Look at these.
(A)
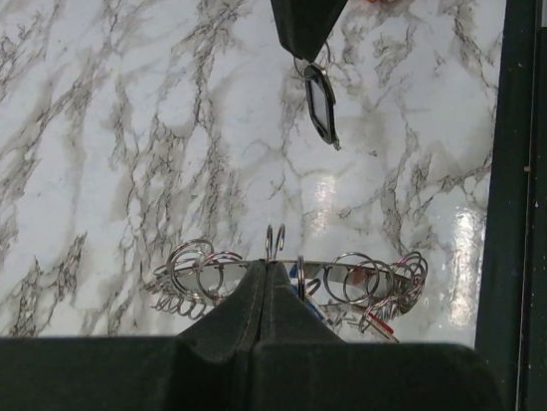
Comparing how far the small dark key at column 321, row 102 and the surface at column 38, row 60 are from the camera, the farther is the surface at column 38, row 60.
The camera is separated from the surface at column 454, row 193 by 35.0 cm.
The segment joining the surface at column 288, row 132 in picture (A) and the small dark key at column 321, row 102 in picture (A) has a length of 22.3 cm.
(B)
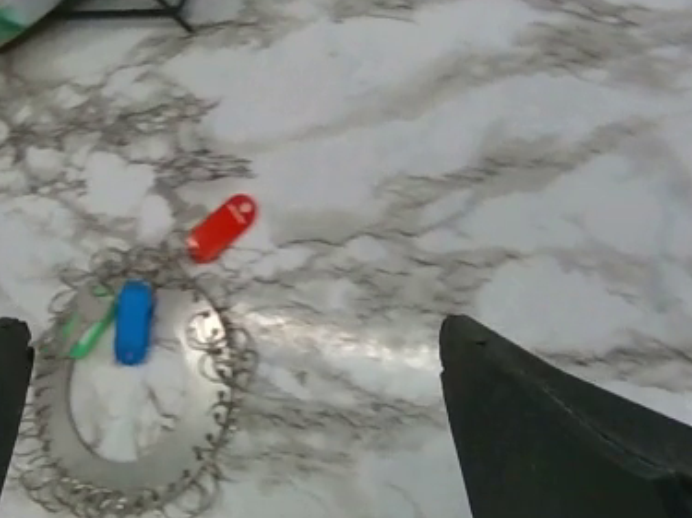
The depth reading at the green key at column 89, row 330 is 41.8 cm.
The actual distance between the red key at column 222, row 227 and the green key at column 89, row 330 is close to 10.4 cm.
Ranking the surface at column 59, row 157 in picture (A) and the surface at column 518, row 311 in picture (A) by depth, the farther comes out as the surface at column 59, row 157 in picture (A).
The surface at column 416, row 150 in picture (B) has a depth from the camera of 37.6 cm.
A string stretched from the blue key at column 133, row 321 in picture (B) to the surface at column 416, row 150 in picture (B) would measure 18.2 cm.
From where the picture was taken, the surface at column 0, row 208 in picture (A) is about 43.4 cm away.
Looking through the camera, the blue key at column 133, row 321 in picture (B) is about 40.2 cm away.
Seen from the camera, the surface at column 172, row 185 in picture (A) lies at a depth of 40.7 cm.
